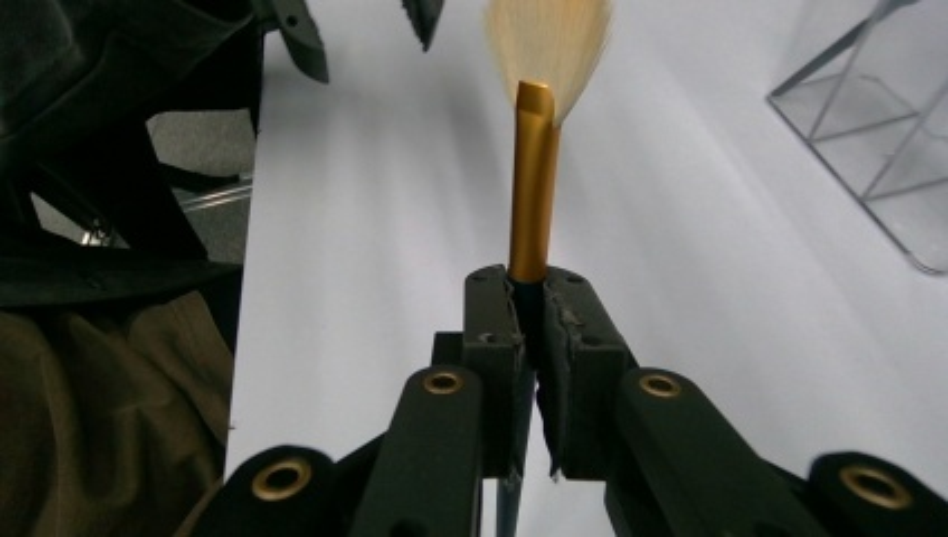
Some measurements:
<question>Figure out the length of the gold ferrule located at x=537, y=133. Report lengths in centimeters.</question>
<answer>3.7 centimetres.</answer>
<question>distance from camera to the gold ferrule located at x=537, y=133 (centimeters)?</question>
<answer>8.3 centimetres.</answer>
